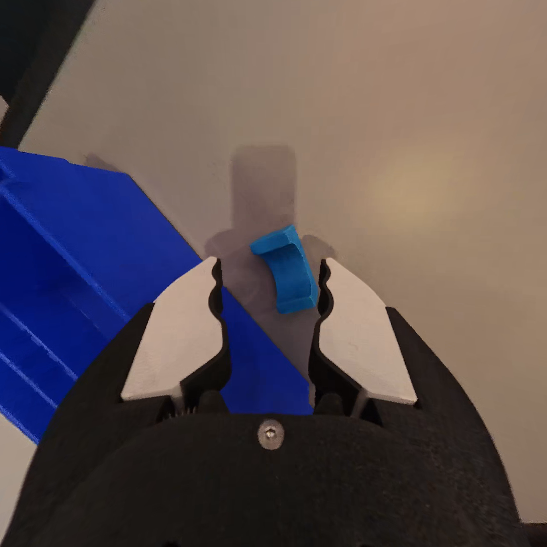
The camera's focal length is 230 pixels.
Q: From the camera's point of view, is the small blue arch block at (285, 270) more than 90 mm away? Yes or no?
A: Yes.
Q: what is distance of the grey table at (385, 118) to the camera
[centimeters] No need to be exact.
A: 15 cm.
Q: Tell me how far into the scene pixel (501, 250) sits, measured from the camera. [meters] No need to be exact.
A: 0.15 m.
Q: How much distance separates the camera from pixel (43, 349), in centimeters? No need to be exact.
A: 24 cm.
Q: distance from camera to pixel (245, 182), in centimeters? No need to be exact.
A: 18 cm.
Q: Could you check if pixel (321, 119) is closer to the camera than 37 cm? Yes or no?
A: Yes.
